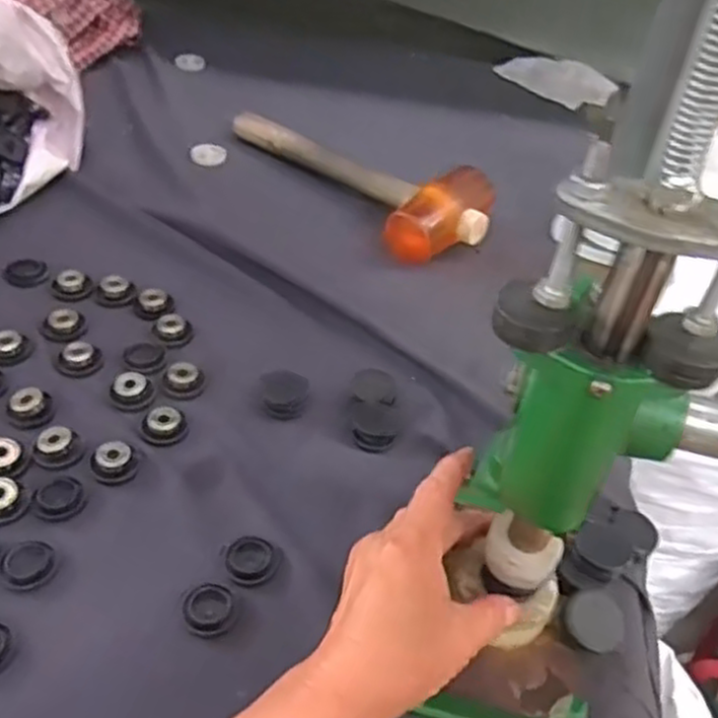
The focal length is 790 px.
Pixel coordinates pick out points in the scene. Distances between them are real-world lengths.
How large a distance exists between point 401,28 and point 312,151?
1.059 feet

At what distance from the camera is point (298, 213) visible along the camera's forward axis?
78.1 cm

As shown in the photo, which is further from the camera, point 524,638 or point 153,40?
point 153,40

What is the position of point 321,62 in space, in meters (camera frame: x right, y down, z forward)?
(-0.046, -0.374, 1.025)

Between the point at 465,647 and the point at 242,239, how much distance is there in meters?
0.477

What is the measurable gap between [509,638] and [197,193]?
0.542m

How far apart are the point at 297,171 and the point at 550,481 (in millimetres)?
564

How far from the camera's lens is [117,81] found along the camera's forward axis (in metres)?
0.932

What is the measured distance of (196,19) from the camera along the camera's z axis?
3.253ft

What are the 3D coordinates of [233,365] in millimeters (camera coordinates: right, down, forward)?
(-96, 6, 610)

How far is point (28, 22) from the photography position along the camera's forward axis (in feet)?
2.332

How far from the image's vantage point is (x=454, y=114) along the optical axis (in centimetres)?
108.4

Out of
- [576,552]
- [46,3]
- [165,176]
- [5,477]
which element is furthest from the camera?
[46,3]

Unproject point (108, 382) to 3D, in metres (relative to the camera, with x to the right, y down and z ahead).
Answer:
(-0.184, 0.019, 0.585)

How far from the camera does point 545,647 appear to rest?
0.430 metres

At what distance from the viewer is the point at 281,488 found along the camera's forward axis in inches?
21.06

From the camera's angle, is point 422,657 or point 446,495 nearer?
point 422,657

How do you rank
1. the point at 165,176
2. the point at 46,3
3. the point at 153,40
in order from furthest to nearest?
the point at 153,40 > the point at 46,3 > the point at 165,176

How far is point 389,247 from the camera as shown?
72.7 centimetres

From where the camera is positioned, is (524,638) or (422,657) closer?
(422,657)

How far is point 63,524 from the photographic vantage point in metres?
0.494

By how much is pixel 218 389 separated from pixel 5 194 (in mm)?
301

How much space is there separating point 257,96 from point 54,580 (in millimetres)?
707
